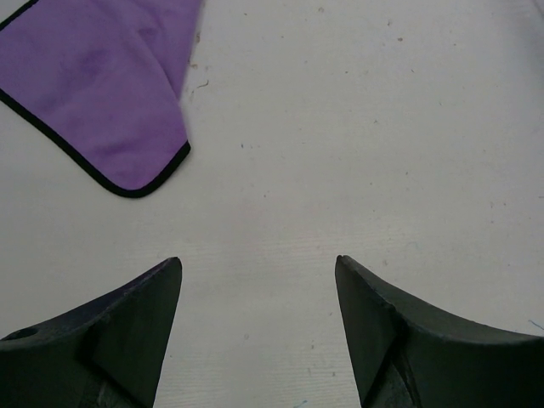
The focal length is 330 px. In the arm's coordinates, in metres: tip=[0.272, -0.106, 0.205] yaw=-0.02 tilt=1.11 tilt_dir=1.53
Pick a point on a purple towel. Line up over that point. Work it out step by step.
Purple towel: at (93, 68)
Going straight down, the gripper lands at: (261, 281)
Gap right in the image ≈ -0.196 m
Gap up in the image ≈ 0.239 m
Image right, in the arm's axes = (cos(yaw), sin(yaw)) = (cos(-0.02), sin(-0.02)) = (1.000, -0.020)
Image up, in the arm's axes = (-sin(yaw), cos(yaw)) = (0.020, 1.000)
Move = gap right × image right + gap up × image up = -0.196 × (1.000, -0.020) + 0.239 × (0.020, 1.000) = (-0.191, 0.243) m
Target = tip + move = (0.272, -0.106) + (-0.191, 0.243) = (0.081, 0.137) m
Length of the move = √((-0.191)² + 0.243²) = 0.309 m
Already lined up (within 0.02 m)? 0.309 ≥ 0.02, so no
